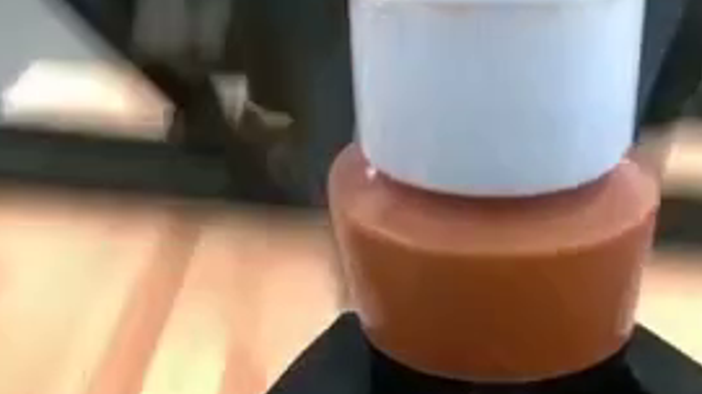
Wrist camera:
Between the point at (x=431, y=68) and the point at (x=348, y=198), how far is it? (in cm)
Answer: 1.7
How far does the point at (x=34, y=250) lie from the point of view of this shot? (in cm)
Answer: 49.6
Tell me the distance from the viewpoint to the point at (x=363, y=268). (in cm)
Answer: 8.0
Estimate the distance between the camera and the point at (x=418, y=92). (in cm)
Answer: 6.9
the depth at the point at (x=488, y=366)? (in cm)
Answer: 7.6
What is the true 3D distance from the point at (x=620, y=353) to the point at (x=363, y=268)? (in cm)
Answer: 2.9
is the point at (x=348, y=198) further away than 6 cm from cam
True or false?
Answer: true
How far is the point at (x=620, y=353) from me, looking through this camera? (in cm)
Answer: 8.5
